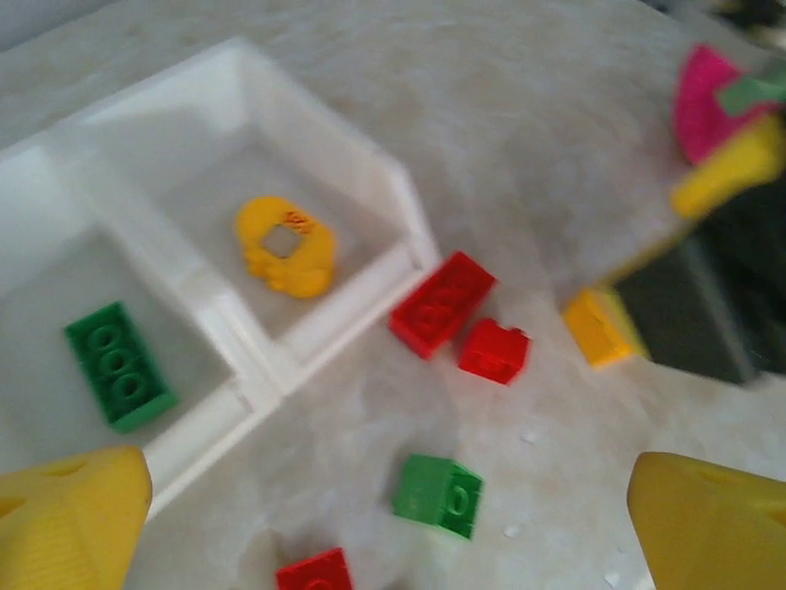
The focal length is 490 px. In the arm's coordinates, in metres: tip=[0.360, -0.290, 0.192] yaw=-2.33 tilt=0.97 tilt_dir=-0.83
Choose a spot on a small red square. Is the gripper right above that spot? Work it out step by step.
Small red square: pixel (323, 572)
Going straight down, the gripper lands at: (352, 535)
Offset right in the image ≈ -0.013 m
Offset up in the image ≈ -0.017 m
Image right, in the arm's axes = (cos(yaw), sin(yaw)) = (cos(-2.33), sin(-2.33)) = (-0.688, -0.725)
Image up, in the arm's axes = (-sin(yaw), cos(yaw)) = (0.725, -0.688)
Move = offset right × image right + offset up × image up = -0.013 × (-0.688, -0.725) + (-0.017) × (0.725, -0.688) = (-0.003, 0.021) m
New position = tip + move = (0.360, -0.290) + (-0.003, 0.021) = (0.357, -0.269) m
Distance to move = √((-0.003)² + 0.021²) = 0.021 m
Lined up (within 0.02 m)? 0.021 ≥ 0.02, so no
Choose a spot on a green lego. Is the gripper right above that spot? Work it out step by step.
Green lego: pixel (132, 392)
Going straight down, the gripper lands at: (352, 535)
Offset right in the image ≈ -0.119 m
Offset up in the image ≈ 0.064 m
Image right, in the arm's axes = (cos(yaw), sin(yaw)) = (cos(-2.33), sin(-2.33)) = (-0.688, -0.725)
Image up, in the arm's axes = (-sin(yaw), cos(yaw)) = (0.725, -0.688)
Move = offset right × image right + offset up × image up = -0.119 × (-0.688, -0.725) + 0.064 × (0.725, -0.688) = (0.128, 0.042) m
New position = tip + move = (0.360, -0.290) + (0.128, 0.042) = (0.488, -0.248) m
Distance to move = √(0.128² + 0.042²) = 0.135 m
Lined up (within 0.02 m)? 0.135 ≥ 0.02, so no
